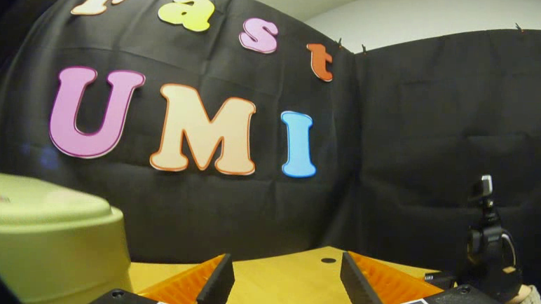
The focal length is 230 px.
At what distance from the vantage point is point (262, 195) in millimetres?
765

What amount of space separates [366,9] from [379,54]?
72.9cm

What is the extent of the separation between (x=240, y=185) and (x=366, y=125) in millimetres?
758

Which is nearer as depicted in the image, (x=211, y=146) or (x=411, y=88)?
(x=211, y=146)

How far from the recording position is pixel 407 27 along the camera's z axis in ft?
3.582

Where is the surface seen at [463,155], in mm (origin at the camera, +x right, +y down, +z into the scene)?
(799, 9, 678)

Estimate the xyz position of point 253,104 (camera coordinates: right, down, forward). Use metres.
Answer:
(-0.063, -0.194, 0.791)

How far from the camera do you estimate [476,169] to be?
0.619 metres

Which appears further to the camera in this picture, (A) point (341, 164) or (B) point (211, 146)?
(A) point (341, 164)

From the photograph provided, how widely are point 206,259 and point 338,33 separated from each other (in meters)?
1.932

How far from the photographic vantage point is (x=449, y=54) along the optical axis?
78.0 centimetres

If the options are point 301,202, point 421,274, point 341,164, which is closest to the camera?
point 421,274

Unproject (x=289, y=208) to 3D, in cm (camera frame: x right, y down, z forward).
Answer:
(7.2, 24.3, 82.4)

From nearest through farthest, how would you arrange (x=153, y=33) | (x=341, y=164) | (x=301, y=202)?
1. (x=153, y=33)
2. (x=301, y=202)
3. (x=341, y=164)

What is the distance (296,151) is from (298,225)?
33.2 centimetres

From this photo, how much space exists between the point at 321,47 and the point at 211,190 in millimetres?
995

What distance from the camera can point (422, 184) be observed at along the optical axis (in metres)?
0.797

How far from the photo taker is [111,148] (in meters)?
0.499

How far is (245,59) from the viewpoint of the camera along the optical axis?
0.802 m

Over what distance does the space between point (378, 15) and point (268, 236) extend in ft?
5.978

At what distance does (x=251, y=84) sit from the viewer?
79.9 centimetres

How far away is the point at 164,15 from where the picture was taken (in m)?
0.617
